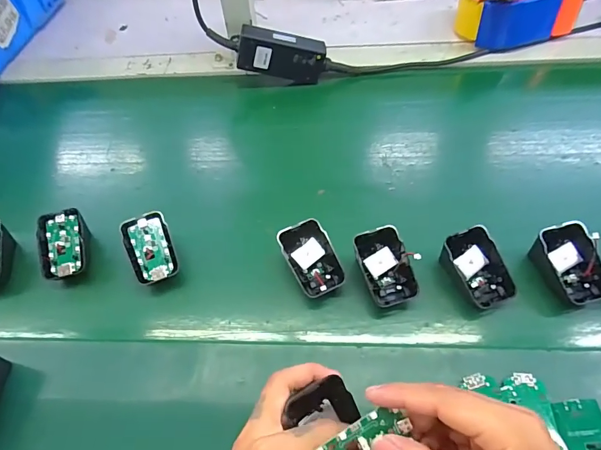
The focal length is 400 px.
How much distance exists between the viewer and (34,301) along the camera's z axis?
1.299 ft

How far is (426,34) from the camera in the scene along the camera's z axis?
0.626 meters

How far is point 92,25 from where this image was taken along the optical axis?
0.715m

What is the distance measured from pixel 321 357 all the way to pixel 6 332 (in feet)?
0.984

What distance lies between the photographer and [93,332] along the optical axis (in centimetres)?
37.4

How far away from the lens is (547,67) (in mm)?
586

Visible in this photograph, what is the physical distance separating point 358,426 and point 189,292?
0.232m

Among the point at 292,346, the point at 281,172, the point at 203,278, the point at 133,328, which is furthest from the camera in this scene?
the point at 281,172

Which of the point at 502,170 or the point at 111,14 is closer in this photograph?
the point at 502,170

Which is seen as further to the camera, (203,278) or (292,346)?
(203,278)

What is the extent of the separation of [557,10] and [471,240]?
394 millimetres

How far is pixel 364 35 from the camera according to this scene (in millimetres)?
646

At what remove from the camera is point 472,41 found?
579 millimetres

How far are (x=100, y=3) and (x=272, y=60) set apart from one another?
0.470 m

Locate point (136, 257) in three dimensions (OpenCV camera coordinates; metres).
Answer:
(-0.160, 0.032, 0.383)

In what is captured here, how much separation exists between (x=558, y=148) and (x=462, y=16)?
0.255 m

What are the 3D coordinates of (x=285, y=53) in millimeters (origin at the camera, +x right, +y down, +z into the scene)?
(-21, -228, 528)

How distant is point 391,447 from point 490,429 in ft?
0.184

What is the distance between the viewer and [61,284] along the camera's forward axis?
40.0 cm

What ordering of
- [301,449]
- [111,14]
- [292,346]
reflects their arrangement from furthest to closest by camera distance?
[111,14], [292,346], [301,449]

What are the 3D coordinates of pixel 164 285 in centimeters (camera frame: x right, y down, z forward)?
(-13.9, 6.2, 40.3)

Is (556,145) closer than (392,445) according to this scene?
No

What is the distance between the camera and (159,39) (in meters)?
0.667
